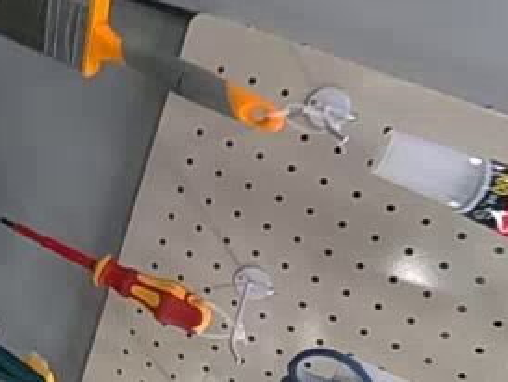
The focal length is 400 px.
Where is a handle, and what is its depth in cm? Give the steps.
Location: (177, 306)
Endpoints: (96, 265), (209, 322)
Apparent size = sqrt((209 - 96)^2 + (322 - 265)^2) = 127 px
Actual size ≈ 10.0 cm
Distance = focal length * actual size / apparent size = 400 * 10.0 / 127 = 31.5 cm
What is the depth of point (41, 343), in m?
0.526
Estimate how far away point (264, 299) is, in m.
0.380
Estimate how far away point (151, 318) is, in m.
0.422
